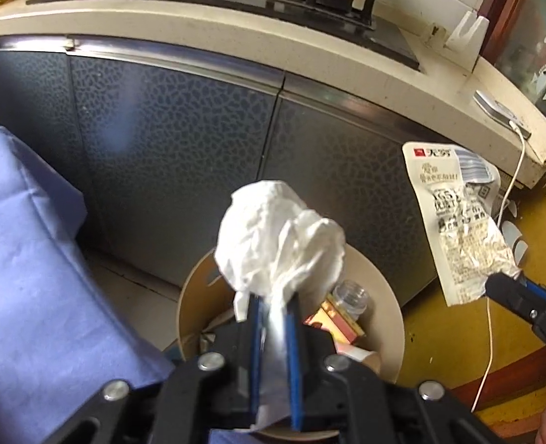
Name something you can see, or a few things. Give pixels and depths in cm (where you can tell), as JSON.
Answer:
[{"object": "round beige trash bin", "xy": [391, 315], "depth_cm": 29.2}, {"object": "clear jar", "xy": [350, 295]}, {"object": "crumpled white tissue", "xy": [277, 241], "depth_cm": 11.9}, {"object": "yellow carton", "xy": [339, 323], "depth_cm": 27.7}]

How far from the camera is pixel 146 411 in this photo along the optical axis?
0.209ft

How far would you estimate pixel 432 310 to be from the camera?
1.756ft

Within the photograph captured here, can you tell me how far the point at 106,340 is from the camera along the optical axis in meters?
0.169

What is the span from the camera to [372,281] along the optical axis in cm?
31.7

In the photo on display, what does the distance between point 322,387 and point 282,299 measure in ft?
0.136

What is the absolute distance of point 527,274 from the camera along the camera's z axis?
0.318m

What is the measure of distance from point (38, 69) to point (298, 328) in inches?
25.63

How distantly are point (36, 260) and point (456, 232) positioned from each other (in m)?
0.309

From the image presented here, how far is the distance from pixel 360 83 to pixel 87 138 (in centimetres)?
50.3

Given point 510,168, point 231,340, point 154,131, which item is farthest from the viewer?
point 154,131

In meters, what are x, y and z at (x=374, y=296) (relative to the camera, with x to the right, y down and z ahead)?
(0.112, 0.081, 0.317)

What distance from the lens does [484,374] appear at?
0.981 ft

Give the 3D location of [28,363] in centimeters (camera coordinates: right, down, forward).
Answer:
(-16.4, 9.3, 13.9)

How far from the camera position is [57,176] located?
1.317 feet

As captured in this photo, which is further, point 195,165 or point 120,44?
point 195,165

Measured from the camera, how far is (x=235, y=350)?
0.280 feet

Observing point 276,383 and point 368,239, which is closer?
point 276,383
